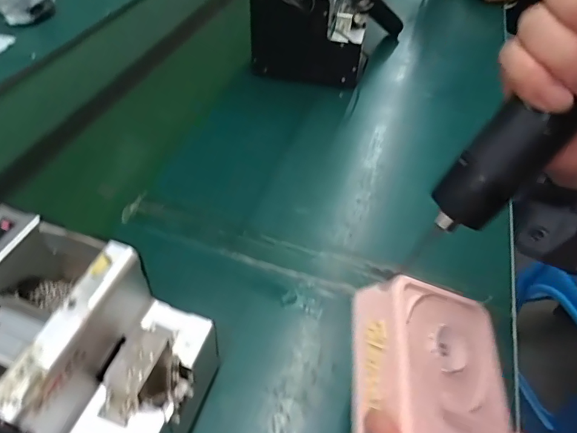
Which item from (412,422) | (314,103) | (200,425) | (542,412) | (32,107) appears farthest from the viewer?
(542,412)

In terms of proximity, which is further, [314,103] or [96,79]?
[96,79]

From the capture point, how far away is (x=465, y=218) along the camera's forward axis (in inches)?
9.21

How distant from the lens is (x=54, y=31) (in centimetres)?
96.5

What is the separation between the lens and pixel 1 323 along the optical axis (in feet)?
0.936

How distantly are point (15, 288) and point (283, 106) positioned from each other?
0.526 m

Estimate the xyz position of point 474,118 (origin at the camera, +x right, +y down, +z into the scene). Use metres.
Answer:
(0.291, -0.154, 0.694)

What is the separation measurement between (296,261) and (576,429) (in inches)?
33.03

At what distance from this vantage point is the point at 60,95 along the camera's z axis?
0.908 m

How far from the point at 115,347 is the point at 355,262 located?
0.266 m

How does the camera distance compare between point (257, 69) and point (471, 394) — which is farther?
point (257, 69)

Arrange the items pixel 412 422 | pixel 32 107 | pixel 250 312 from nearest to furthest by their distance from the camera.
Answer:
pixel 412 422, pixel 250 312, pixel 32 107

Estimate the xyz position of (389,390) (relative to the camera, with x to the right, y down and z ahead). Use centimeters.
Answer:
(6.1, 10.6, 27.6)

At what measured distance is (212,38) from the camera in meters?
0.933

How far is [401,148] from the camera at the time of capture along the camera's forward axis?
626 mm

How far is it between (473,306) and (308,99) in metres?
0.495

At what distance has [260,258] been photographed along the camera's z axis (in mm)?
489

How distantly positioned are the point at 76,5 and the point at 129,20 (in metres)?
0.135

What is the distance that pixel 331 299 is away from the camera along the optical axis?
46.1 cm

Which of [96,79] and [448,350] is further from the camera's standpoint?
[96,79]

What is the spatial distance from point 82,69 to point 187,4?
1.093 feet

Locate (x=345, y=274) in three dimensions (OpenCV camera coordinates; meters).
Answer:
(0.061, 0.063, 0.482)

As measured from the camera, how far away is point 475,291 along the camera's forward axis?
18.59 inches
